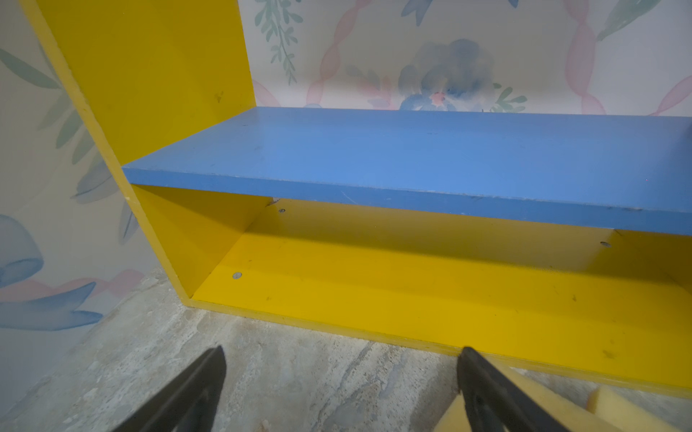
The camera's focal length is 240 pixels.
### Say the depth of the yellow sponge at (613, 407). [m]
0.14

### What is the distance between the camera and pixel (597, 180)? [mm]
138

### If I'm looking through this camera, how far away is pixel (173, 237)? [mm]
220

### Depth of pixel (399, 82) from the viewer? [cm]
41

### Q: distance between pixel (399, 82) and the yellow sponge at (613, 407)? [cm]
42

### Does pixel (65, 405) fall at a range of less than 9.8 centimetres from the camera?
Nope.

